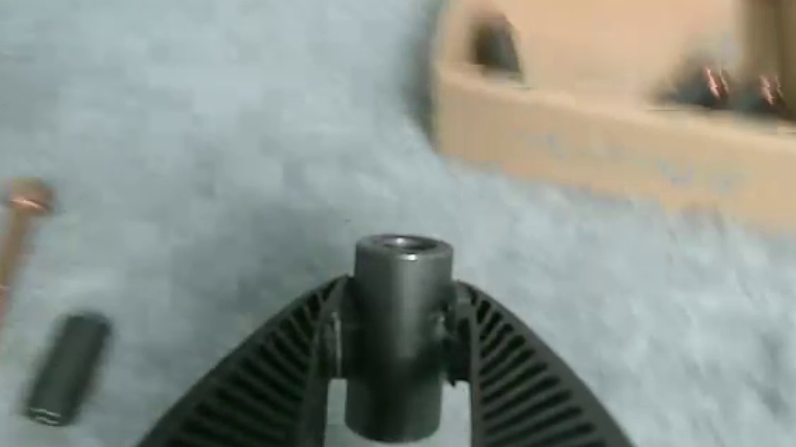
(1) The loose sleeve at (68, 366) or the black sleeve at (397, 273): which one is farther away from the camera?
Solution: The loose sleeve.
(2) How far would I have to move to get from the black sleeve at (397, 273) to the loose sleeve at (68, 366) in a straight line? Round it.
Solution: 16 cm.
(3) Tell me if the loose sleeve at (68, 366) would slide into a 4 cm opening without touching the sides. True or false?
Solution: True.
